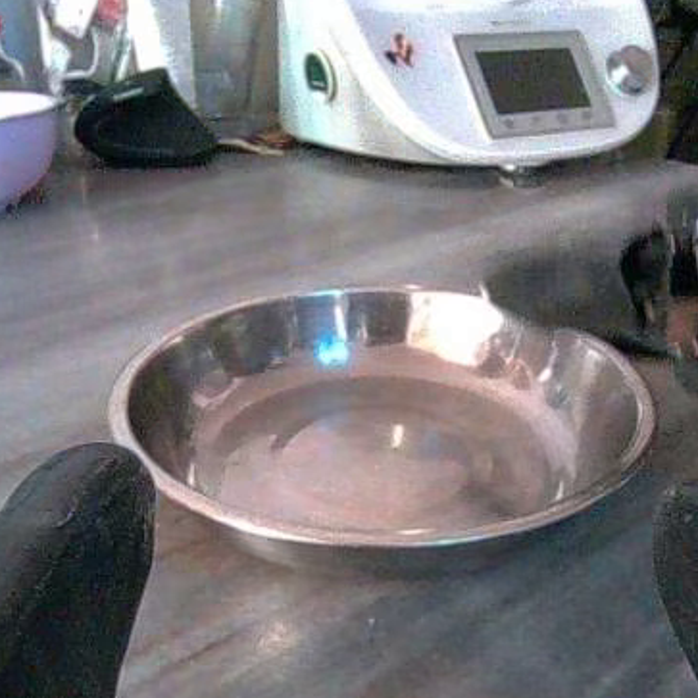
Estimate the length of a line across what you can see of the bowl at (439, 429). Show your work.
Actual span: about 14.3 cm
Endpoints: (112, 429), (652, 429)
Span in the image = 652 - 112 = 540 px
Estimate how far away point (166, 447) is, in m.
0.237
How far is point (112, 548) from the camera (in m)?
0.086
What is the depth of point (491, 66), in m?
0.541
